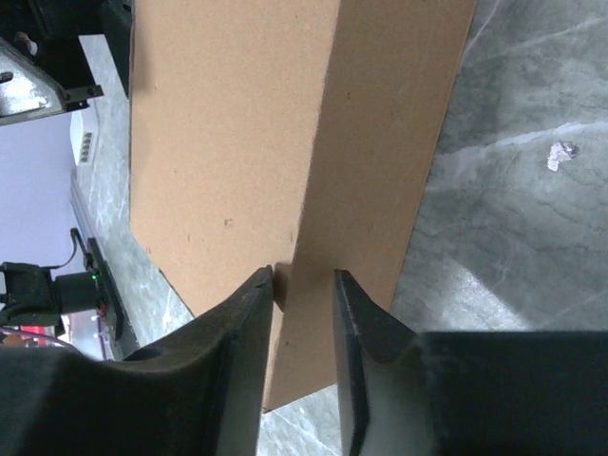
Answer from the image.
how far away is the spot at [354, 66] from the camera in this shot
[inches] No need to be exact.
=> 5 in
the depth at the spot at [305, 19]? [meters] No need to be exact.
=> 0.12 m
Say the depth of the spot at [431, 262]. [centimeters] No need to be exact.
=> 17 cm
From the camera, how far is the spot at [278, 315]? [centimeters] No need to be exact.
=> 15 cm
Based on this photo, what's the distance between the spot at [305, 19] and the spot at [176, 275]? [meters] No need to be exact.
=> 0.15 m
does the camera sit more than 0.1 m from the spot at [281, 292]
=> Yes
